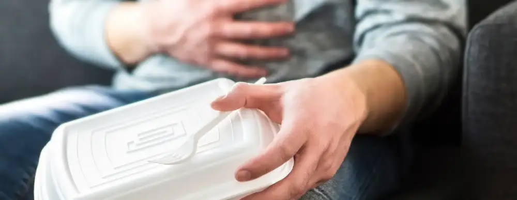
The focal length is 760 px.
Tell me the distance from the viewpoint to the white plastic fork @ (x=195, y=139). (in cm)
73.8 centimeters.
Kindly provide the distance between the white plastic fork @ (x=195, y=139) and point (x=282, y=91). (in cm)
12.5 centimeters.
Please report the distance between the lens and point (x=282, y=91). (in cm)
81.4 centimeters.
Which is nearer in depth, point (x=448, y=28) or point (x=176, y=124)?
Point (x=176, y=124).
What is the distance between the camera and point (x=503, y=109), in cm?
85.8 centimeters.
